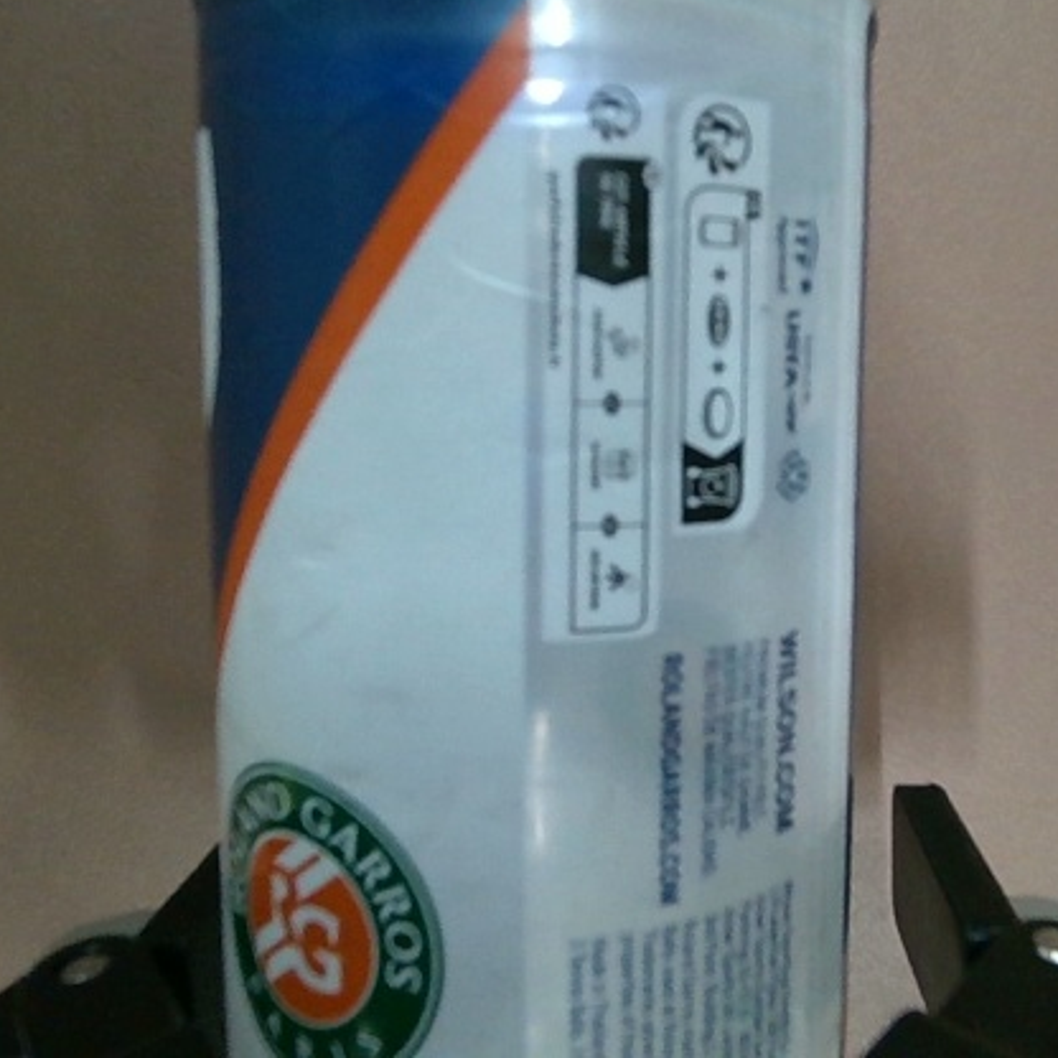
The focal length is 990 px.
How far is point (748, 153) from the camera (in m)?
0.089
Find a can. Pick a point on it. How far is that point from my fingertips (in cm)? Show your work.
Where the fingertips would meet: at (605, 809), depth ≈ 16.4 cm
Can: at (540, 476), depth ≈ 8.5 cm
Ahead = object depth − fingertip depth = 8.5 − 16.4 = -7.9 cm
Right of the fingertips ≈ 0.0 cm
Down from the fingertips ≈ -5.8 cm
Straight-line distance = √(ahead² + right² + down²) = √((-7.9)² + 0.0² + (-5.8)²) = 9.8 cm
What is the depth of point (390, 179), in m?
0.083
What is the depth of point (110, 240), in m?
0.149
